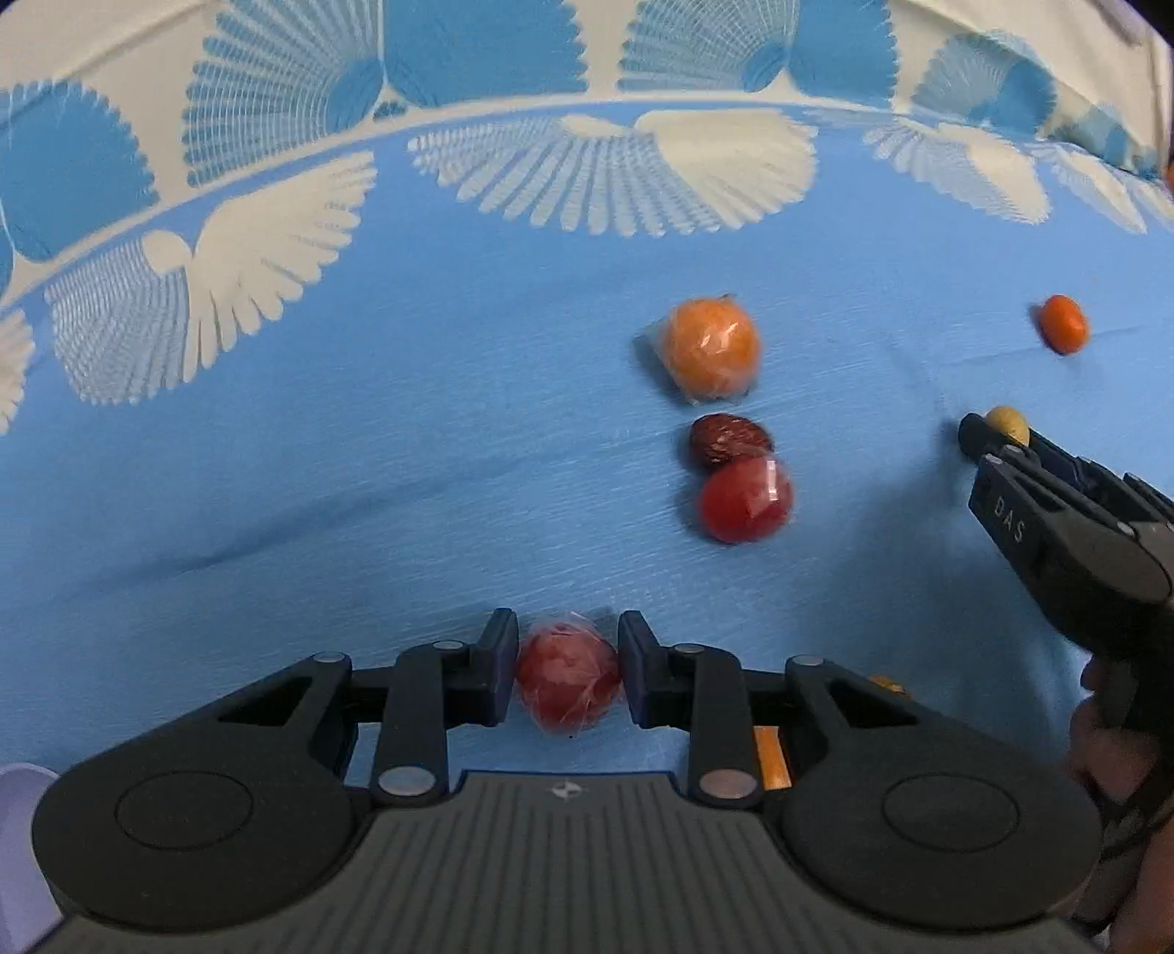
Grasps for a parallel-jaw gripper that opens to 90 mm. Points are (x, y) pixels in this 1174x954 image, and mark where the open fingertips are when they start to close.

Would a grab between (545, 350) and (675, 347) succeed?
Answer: No

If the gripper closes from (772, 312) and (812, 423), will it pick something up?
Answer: No

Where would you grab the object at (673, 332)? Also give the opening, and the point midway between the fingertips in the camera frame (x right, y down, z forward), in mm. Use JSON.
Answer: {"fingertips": [[632, 345], [779, 389]], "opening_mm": 61, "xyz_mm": [53, -49, 207]}

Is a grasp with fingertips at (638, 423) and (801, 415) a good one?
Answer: No

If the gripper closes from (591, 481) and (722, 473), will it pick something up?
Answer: No

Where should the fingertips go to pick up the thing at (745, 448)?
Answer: [[672, 486], [797, 481]]

